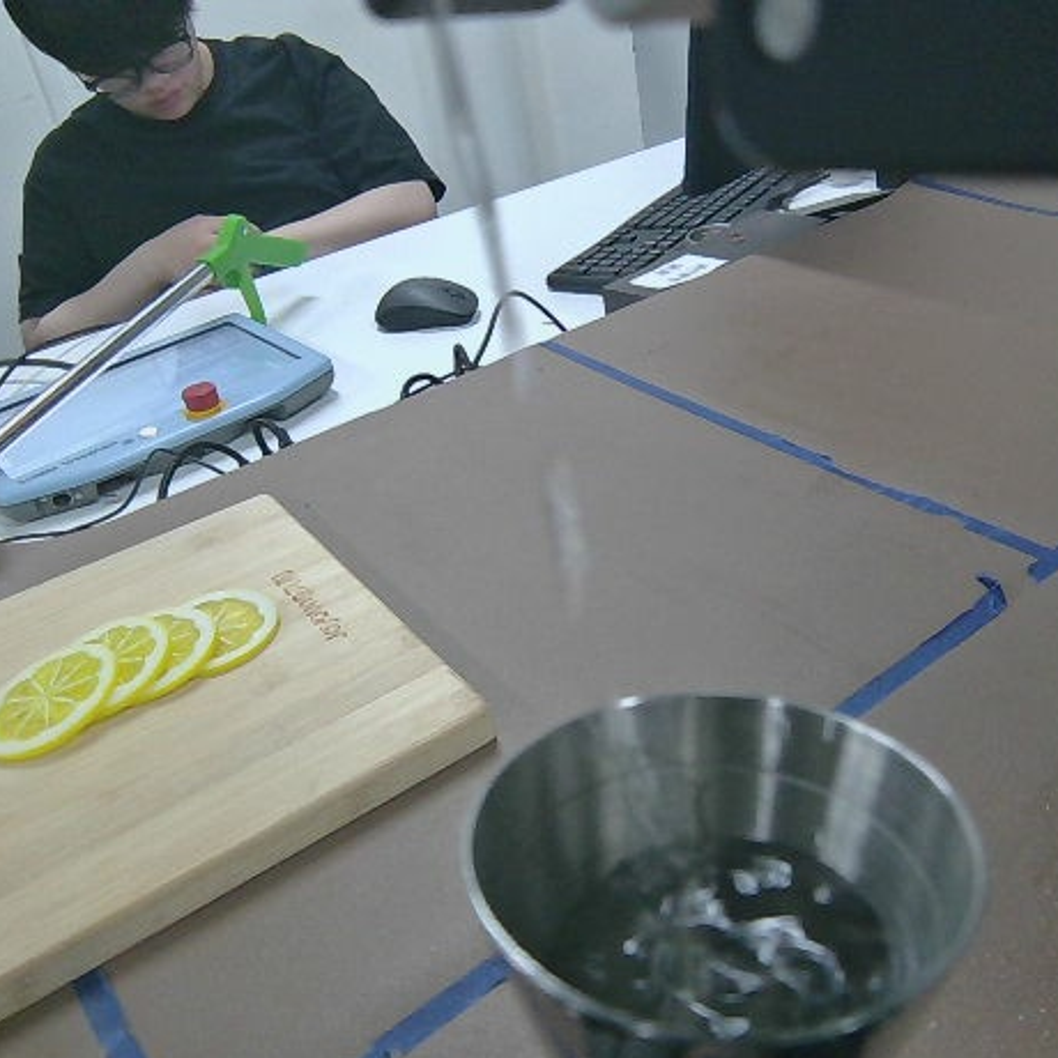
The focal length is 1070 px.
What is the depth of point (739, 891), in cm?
22.1
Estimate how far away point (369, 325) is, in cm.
111.8
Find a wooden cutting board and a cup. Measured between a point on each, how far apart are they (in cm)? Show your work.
Wooden cutting board: at (24, 872), depth: about 36.6 cm
Cup: at (718, 884), depth: about 22.3 cm
Difference in the image plane: about 22.8 cm
Depth difference = 36.6 - 22.3 = 14.3 cm
Total distance = sqrt(difference in the image plane^2 + depth difference^2) = sqrt(22.8^2 + 14.3^2) = 26.9 cm
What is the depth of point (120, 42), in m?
1.264
